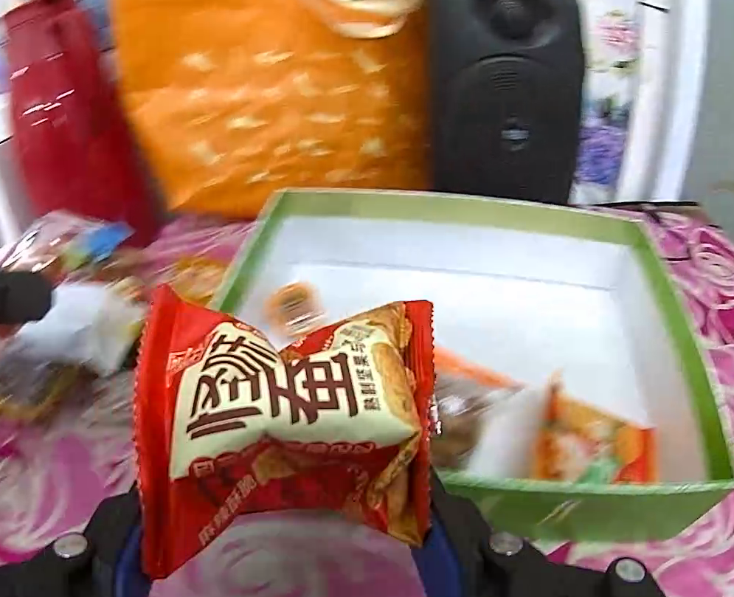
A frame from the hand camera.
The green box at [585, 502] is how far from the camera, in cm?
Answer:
16.2
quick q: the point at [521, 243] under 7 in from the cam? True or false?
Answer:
False
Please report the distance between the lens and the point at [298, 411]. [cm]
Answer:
8.9
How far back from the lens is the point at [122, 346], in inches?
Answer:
9.8
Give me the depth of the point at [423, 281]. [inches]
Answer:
13.8
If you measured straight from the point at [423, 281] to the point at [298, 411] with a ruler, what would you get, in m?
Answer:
0.270
